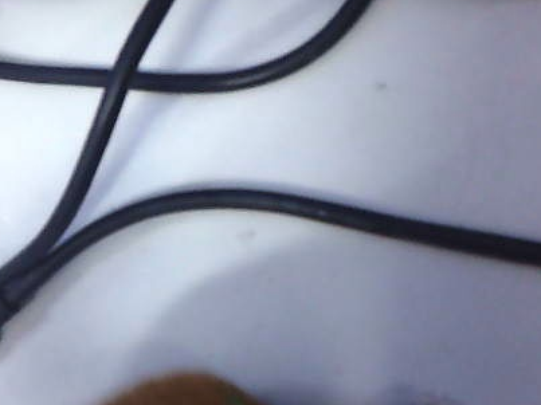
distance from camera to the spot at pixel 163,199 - 12cm
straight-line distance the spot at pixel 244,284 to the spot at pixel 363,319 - 2cm
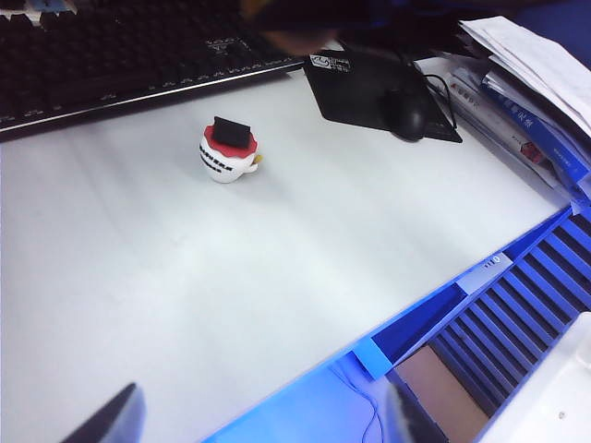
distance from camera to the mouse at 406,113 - 62cm
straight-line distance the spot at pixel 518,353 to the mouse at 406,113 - 80cm
